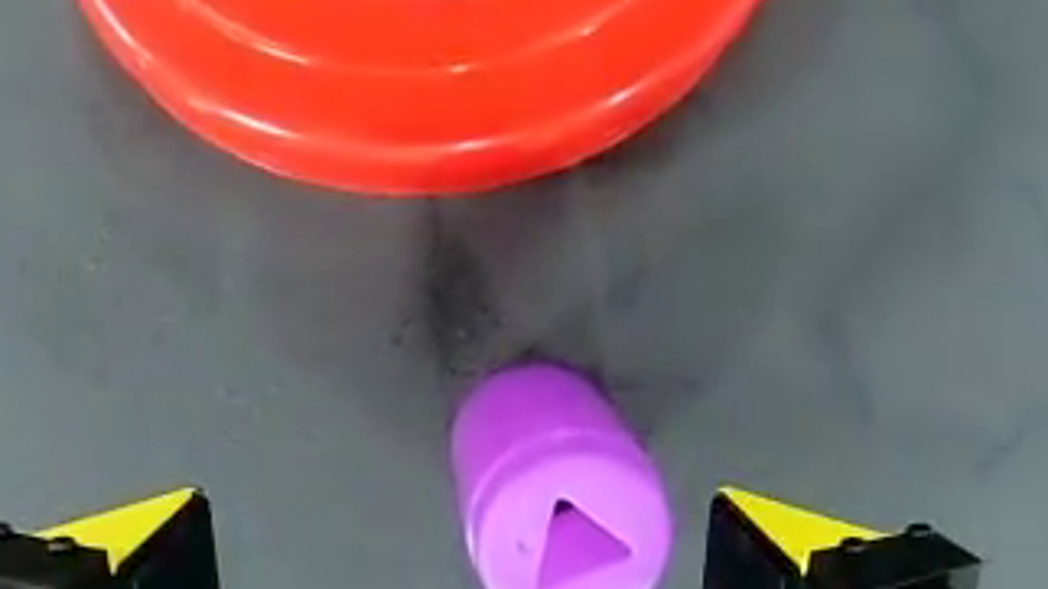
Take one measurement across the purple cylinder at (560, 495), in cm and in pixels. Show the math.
Physical span ≈ 2.7 cm
Endpoints: (464, 520), (656, 472)
Apparent span = √((656 − 464)² + (520 − 472)²) = 198 px
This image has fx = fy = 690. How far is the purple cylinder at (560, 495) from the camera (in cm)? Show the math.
Distance = focal length × physical span / apparent span = 690 × 2.7 / 198 = 9.4 cm
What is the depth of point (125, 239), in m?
0.14
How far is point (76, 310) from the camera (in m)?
0.14
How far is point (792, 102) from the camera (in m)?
0.14
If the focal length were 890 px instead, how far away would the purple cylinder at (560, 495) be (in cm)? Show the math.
Distance = focal length × physical span / apparent span = 890 × 2.7 / 198 = 12.1 cm
